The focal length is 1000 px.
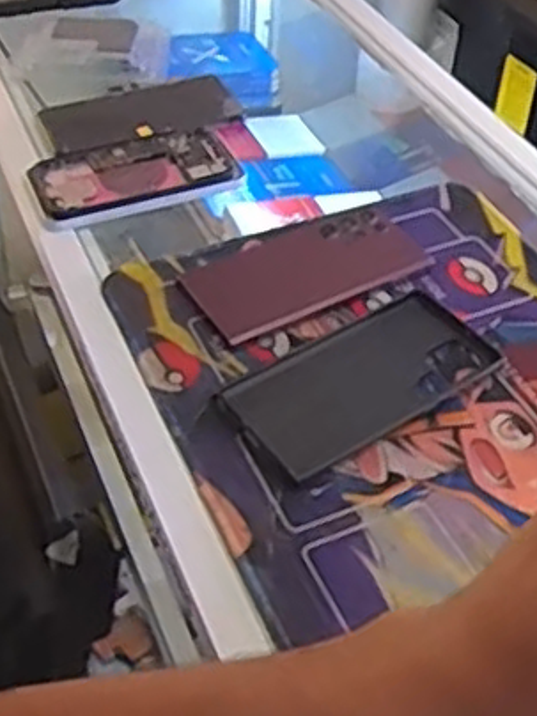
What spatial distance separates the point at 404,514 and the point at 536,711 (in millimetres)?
269

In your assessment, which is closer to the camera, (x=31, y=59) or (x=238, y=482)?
(x=238, y=482)

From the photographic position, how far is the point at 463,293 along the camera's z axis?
68.2cm

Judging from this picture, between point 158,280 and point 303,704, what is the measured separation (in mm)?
378

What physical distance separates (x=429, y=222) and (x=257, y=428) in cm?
24.4

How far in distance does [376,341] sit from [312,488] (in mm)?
120

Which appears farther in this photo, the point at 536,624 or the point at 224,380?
the point at 224,380

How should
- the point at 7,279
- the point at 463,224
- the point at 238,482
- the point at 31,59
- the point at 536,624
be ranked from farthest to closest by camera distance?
1. the point at 7,279
2. the point at 31,59
3. the point at 463,224
4. the point at 238,482
5. the point at 536,624

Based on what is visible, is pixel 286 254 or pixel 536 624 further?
pixel 286 254

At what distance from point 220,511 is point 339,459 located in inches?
2.90

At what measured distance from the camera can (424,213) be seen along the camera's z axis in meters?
0.742

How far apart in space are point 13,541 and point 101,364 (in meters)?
0.493

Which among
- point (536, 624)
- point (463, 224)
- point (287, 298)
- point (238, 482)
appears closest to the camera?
point (536, 624)

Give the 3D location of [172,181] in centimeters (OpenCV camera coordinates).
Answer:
(-7.1, -13.1, 73.4)

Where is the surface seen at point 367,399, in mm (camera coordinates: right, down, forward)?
(58, 23, 601)

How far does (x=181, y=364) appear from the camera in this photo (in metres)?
0.620

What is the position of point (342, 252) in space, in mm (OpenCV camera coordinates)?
(51, -73, 687)

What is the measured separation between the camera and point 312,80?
3.927 ft

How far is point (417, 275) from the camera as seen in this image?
2.231 ft

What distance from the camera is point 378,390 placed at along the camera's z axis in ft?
1.996

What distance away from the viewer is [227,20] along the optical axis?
118.9 centimetres

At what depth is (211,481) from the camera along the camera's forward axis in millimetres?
563

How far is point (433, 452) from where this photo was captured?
0.586 m
